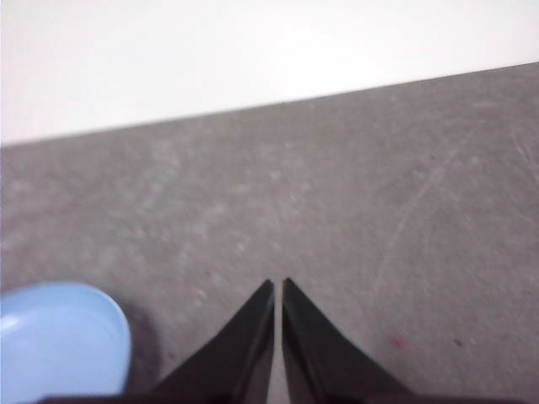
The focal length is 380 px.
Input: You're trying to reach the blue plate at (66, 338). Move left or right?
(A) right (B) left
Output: B
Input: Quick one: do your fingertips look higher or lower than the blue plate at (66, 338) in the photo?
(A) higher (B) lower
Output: A
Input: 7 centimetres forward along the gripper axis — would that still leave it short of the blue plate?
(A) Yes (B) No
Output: A
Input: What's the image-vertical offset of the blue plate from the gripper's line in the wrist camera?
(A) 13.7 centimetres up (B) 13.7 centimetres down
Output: B
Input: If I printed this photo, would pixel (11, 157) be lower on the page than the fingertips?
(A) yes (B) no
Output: B
